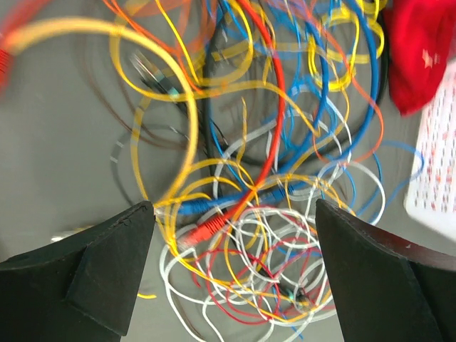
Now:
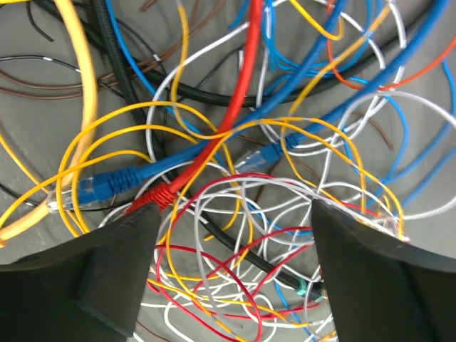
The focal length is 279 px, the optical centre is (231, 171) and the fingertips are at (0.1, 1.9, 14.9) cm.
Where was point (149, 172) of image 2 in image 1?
[212, 204]
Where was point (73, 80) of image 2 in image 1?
[182, 142]
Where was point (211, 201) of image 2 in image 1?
[243, 225]
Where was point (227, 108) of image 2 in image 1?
[261, 170]
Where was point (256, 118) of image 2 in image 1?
[274, 176]
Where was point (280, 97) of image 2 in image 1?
[288, 164]
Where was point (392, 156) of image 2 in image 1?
[347, 204]
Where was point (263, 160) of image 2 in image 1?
[274, 199]
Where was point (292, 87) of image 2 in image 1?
[295, 158]
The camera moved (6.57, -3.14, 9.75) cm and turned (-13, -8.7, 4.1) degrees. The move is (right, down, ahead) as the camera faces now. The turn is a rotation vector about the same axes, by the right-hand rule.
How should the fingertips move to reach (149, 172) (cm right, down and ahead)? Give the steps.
Same point in image 1: (212, 204)
Lens distortion: small
With the camera's turn undone = (212, 204) rotated by (13, 8.7, -4.1) degrees = (255, 140)
Shift in x = 255 - 149 = 106 px
Pixels from centre = 255 - 231 = 24 px
Depth = (focal length × move right - pixels from centre × move ahead) / shift = (279 × 6.57 - 24 × 9.75) / 106 = (1833.03 - 234) / 106 = 1599.03 / 106 = 15.1 cm
Right of the camera = (x - centre x) × depth / focal length = (149 - 231) × 15.1 / 279 = -4.4 cm
Down from the camera = (y - centre y) × depth / focal length = (172 - 171) × 15.1 / 279 = 0.1 cm
From the fingertips = (right, down, depth) - fingertips = (-4.4, 0.1, 15.1) - (0.1, 1.9, 14.9) = (-4.5, -1.8, 0.2) cm
Between the fingers? no
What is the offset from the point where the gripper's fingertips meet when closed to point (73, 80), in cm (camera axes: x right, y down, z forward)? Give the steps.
Same point in image 1: (182, 142)
Lens distortion: small
With the camera's turn undone = (182, 142) rotated by (13, 8.7, -4.1) degrees = (219, 79)
Shift in x = 219 - 73 = 146 px
Pixels from centre = 219 - 231 = -12 px
Depth = (focal length × move right - pixels from centre × move ahead) / shift = (279 × 6.57 - (-12) × 9.75) / 146 = (1833.03 - (-117)) / 146 = 1950.03 / 146 = 13.4 cm
Right of the camera = (x - centre x) × depth / focal length = (73 - 231) × 13.4 / 279 = -7.6 cm
Down from the camera = (y - centre y) × depth / focal length = (80 - 171) × 13.4 / 279 = -4.4 cm
From the fingertips = (right, down, depth) - fingertips = (-7.6, -4.4, 13.4) - (0.1, 1.9, 14.9) = (-7.7, -6.3, -1.5) cm
Between the fingers? no
